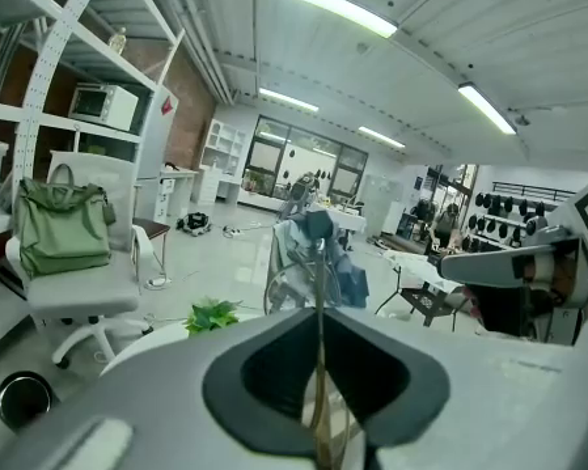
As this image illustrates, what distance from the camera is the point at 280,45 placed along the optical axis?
202.1cm

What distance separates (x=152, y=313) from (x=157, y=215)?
142.3 centimetres

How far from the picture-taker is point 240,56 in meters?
2.51

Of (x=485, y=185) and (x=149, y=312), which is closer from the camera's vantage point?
(x=149, y=312)

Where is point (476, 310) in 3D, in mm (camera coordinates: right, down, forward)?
(196, 91, 163)

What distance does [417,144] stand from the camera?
346.7 centimetres

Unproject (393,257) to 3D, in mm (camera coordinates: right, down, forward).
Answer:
(802, 196, 1495)

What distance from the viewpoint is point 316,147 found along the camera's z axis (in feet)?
13.57

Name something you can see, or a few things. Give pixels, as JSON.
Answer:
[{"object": "slim temple", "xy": [322, 398]}]

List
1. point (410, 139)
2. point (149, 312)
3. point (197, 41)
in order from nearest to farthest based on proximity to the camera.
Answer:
point (149, 312), point (197, 41), point (410, 139)

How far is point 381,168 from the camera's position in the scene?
4.27 meters

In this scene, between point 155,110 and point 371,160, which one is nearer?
point 155,110

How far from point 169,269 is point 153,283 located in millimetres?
285

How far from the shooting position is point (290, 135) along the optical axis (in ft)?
13.34

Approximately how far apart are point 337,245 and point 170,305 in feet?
3.70

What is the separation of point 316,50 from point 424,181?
13.294 feet

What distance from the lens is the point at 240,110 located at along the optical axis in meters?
4.00

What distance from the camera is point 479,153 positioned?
282.5 centimetres
